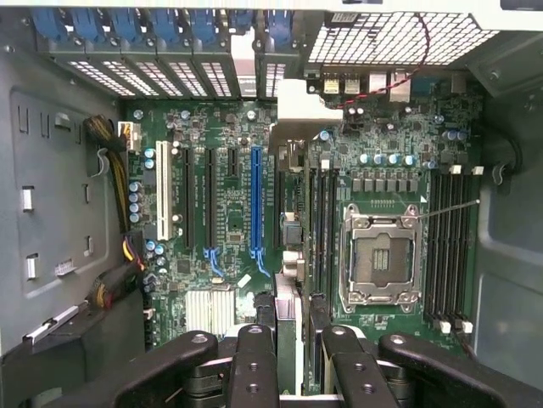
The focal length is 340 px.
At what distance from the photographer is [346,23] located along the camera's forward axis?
167 millimetres

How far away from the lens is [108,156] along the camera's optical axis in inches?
10.40

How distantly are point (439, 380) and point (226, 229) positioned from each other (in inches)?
9.22

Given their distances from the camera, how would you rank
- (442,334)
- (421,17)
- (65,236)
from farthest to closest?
(442,334)
(65,236)
(421,17)

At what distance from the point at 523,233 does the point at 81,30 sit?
1.087ft

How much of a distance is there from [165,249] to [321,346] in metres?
0.223

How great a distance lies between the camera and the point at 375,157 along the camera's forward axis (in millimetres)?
295

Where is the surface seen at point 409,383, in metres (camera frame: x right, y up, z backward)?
(0.040, -0.051, -0.096)

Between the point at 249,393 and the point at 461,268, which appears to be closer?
the point at 249,393

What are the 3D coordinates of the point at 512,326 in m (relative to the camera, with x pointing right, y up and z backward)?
(0.197, -0.097, -0.269)

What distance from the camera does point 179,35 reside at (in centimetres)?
18.2

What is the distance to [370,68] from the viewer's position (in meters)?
0.265

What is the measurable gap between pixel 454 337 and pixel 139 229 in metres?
0.312

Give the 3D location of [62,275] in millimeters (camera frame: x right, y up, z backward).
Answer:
(-134, -44, -213)

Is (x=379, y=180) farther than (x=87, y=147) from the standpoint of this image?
Yes

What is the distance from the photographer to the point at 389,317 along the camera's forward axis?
0.315 meters

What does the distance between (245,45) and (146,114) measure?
14.3 centimetres

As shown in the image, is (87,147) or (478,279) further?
(478,279)

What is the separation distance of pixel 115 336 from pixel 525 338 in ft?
1.012

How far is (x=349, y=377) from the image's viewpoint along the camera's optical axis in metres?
0.079

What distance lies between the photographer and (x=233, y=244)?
0.305m

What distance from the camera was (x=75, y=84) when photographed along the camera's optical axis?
0.224 meters

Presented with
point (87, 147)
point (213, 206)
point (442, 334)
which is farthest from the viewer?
point (442, 334)
